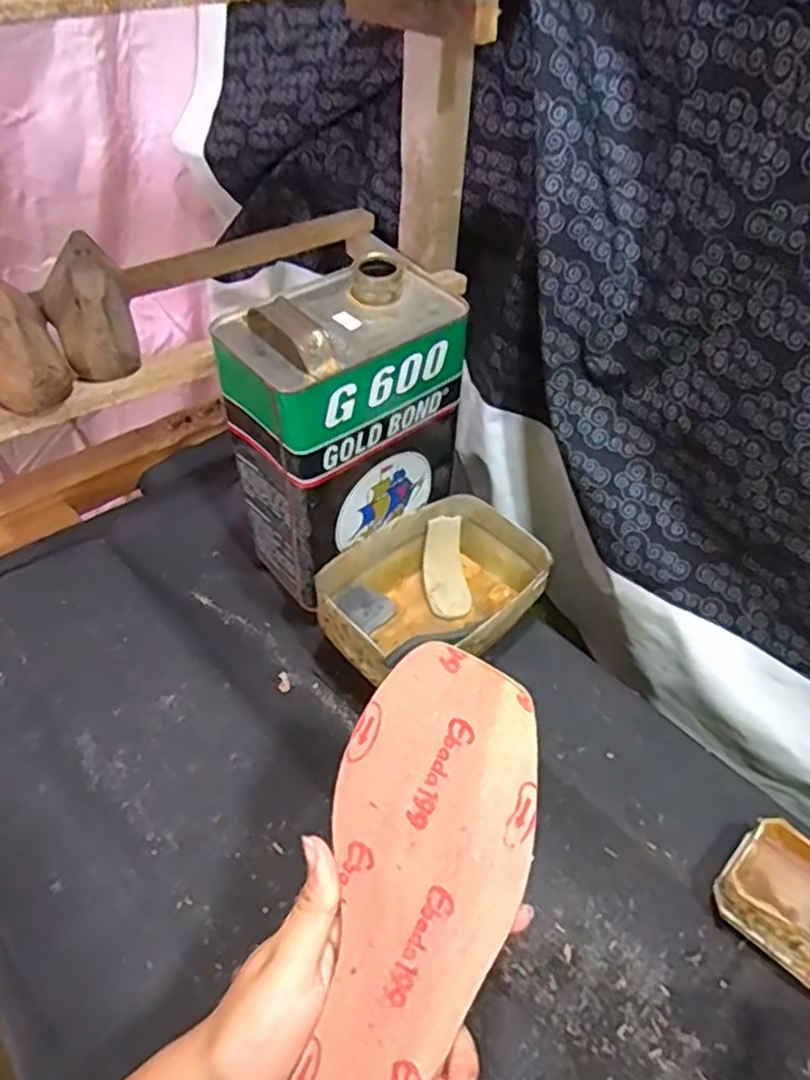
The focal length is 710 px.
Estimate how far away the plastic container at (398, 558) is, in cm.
59.5
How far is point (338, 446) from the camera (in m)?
0.52
